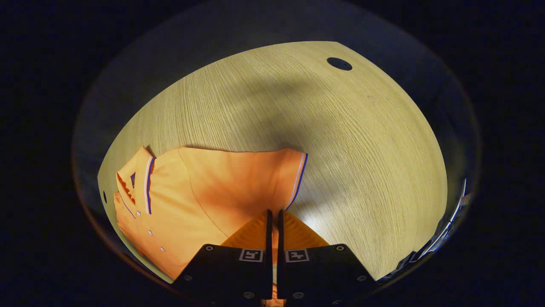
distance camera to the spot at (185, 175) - 15 centimetres
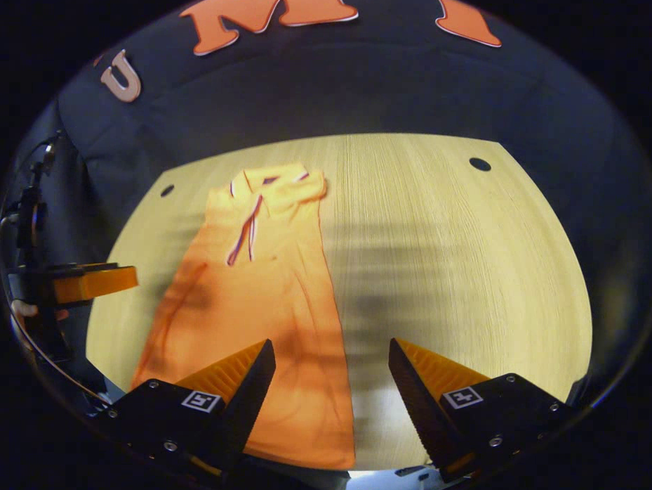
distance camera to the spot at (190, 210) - 45 centimetres
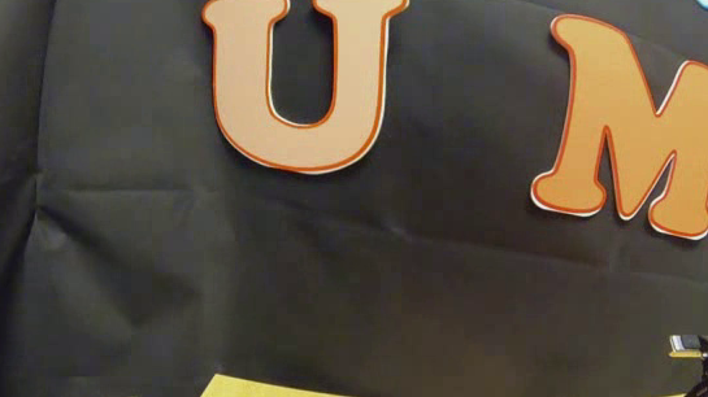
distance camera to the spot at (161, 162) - 58 centimetres
